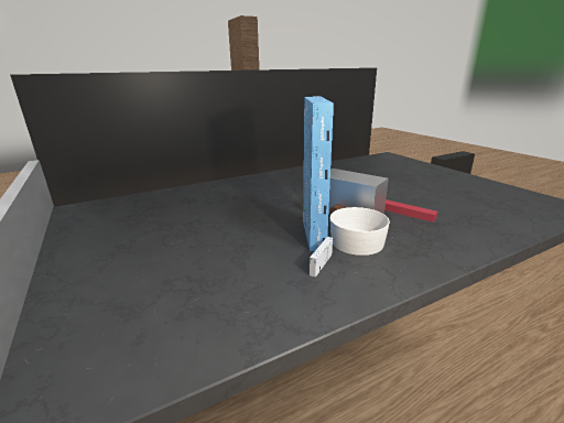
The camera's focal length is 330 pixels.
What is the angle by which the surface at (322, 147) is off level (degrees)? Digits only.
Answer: 90
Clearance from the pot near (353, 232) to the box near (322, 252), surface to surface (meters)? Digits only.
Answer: 0.020
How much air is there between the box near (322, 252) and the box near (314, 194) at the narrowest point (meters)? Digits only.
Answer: 0.009
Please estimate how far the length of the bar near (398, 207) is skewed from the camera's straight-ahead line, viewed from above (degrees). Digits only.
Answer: 51
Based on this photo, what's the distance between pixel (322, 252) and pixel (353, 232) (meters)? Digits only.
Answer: 0.070
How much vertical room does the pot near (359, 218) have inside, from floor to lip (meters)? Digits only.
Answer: 0.045
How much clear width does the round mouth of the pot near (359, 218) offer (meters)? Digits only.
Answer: 0.100
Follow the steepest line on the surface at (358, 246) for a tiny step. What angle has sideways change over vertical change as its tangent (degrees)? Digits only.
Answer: 6
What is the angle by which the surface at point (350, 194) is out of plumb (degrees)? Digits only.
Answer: 0
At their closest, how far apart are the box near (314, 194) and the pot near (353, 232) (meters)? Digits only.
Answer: 0.010
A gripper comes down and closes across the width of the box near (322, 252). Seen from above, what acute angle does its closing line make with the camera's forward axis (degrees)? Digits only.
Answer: 62
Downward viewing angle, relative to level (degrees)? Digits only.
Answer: 24
